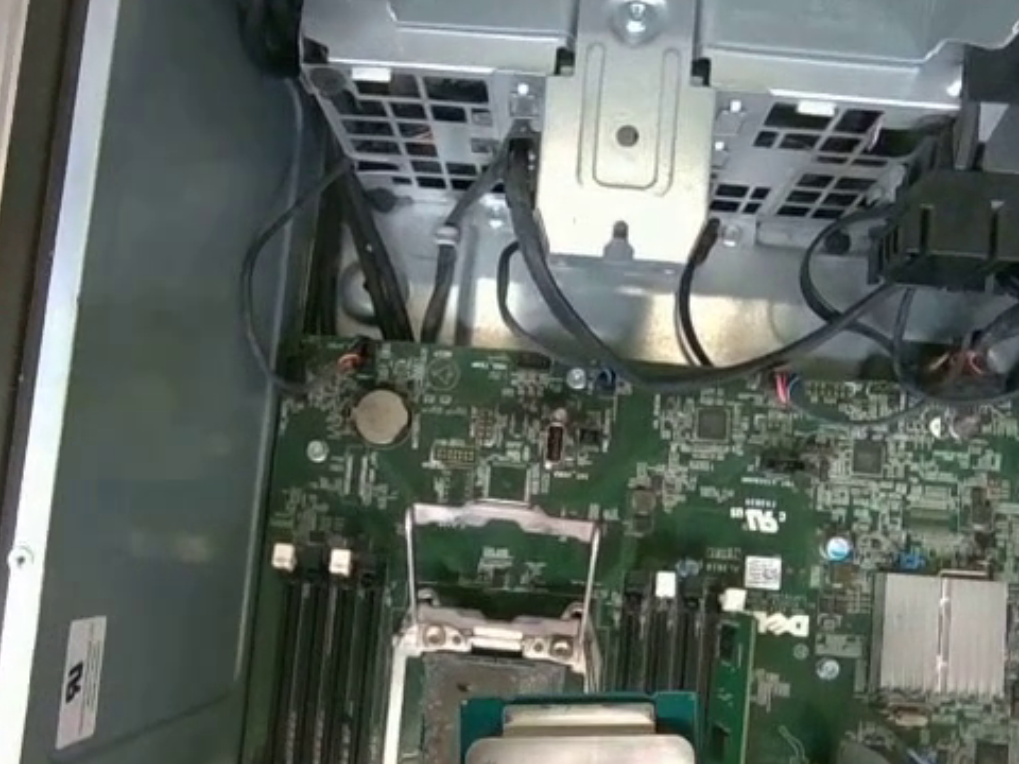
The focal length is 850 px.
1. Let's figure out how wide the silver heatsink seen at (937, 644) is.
Maybe 4.6 centimeters.
